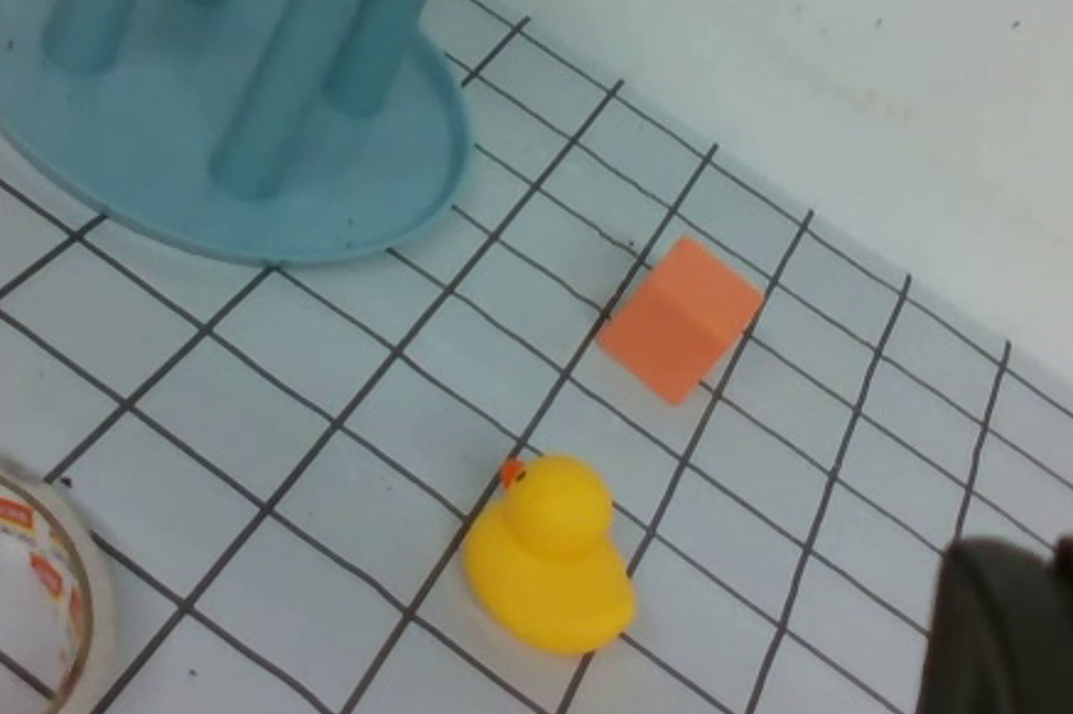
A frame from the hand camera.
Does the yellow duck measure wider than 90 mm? No
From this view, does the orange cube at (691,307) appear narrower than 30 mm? No
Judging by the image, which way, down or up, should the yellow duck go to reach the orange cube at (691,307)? Up
